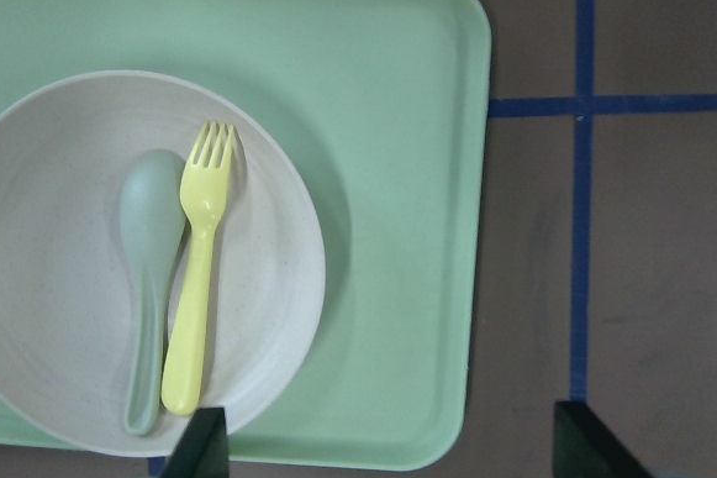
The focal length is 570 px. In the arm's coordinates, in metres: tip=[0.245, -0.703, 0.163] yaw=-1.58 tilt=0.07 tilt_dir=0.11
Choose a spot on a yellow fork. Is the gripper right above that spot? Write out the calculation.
Yellow fork: pixel (206, 174)
Spot straight below the gripper: (371, 306)
Offset right in the picture ≈ -0.085 m
Offset up in the picture ≈ 0.074 m
Picture right, in the arm's axes = (cos(yaw), sin(yaw)) = (cos(-1.58), sin(-1.58)) = (-0.009, -1.000)
Picture up, in the arm's axes = (-sin(yaw), cos(yaw)) = (1.000, -0.009)
Move = offset right · picture right + offset up · picture up = -0.085 · (-0.009, -1.000) + 0.074 · (1.000, -0.009) = (0.075, 0.084) m
Target = tip + move = (0.245, -0.703) + (0.075, 0.084) = (0.320, -0.619) m
Distance to move = √(0.075² + 0.084²) = 0.113 m
Lined up (within 0.02 m)? 0.113 ≥ 0.02, so no
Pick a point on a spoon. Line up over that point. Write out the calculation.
Spoon: pixel (151, 211)
Spot straight below the gripper: (371, 306)
Offset right in the picture ≈ -0.119 m
Offset up in the picture ≈ 0.056 m
Picture right, in the arm's axes = (cos(yaw), sin(yaw)) = (cos(-1.58), sin(-1.58)) = (-0.009, -1.000)
Picture up, in the arm's axes = (-sin(yaw), cos(yaw)) = (1.000, -0.009)
Move = offset right · picture right + offset up · picture up = -0.119 · (-0.009, -1.000) + 0.056 · (1.000, -0.009) = (0.057, 0.118) m
Target = tip + move = (0.245, -0.703) + (0.057, 0.118) = (0.302, -0.585) m
Distance to move = √(0.057² + 0.118²) = 0.131 m
Lined up before the move (within 0.02 m)? 0.131 ≥ 0.02, so no
